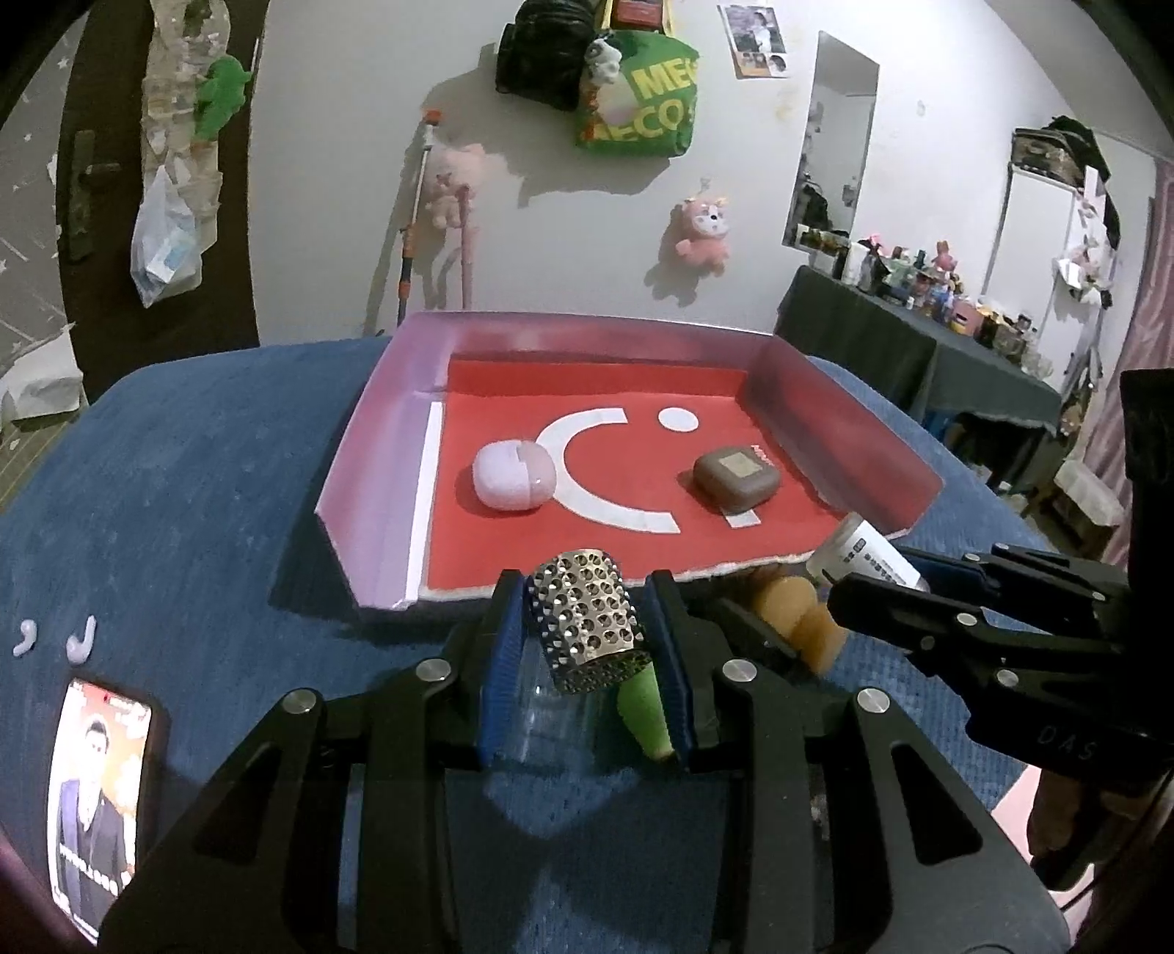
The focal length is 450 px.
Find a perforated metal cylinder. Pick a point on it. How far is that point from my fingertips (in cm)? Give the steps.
Where the fingertips would meet: at (581, 585), depth ~ 13.1 cm
Perforated metal cylinder: at (587, 618), depth ~ 10.0 cm
Forward = object depth - fingertip depth = 10.0 - 13.1 = -3.1 cm
Right of the fingertips ~ 0.1 cm
Down from the fingertips ~ 0.0 cm
Distance = sqrt(forward**2 + right**2 + down**2) = sqrt((-3.1)**2 + 0.1**2 + 0.0**2) = 3.1 cm
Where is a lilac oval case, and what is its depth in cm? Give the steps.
Position in the image: (511, 474)
Opposite edges: (472, 475), (555, 475)
Apparent span = 555 - 472 = 83 px
Physical span ~ 4.6 cm
Depth = focal length * physical span / apparent span = 450 * 4.6 / 83 = 24.9 cm
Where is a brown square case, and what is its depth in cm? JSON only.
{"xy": [734, 477], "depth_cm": 26.8}
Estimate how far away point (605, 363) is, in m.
0.357
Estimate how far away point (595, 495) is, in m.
0.269
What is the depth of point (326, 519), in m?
0.140
